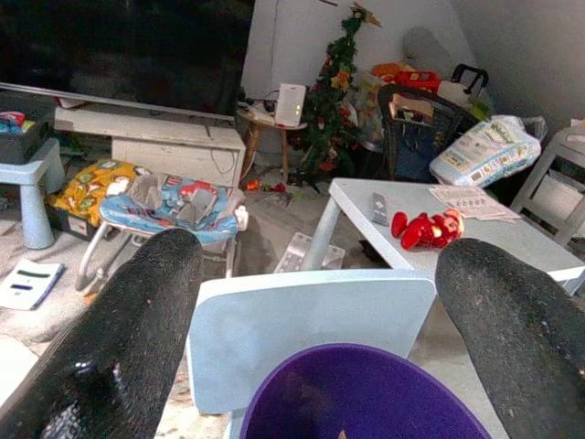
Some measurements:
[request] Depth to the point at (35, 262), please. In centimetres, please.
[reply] 113.8 cm
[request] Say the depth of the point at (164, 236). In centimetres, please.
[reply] 9.2 cm
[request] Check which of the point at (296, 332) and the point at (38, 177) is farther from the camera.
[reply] the point at (38, 177)
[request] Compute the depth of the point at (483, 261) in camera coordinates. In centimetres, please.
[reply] 8.5 cm
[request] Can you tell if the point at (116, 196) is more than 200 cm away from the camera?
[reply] no
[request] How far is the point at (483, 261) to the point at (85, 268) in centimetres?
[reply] 111.2 cm
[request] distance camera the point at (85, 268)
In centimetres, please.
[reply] 100.4 cm
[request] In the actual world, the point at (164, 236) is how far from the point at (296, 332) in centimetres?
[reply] 41.5 cm
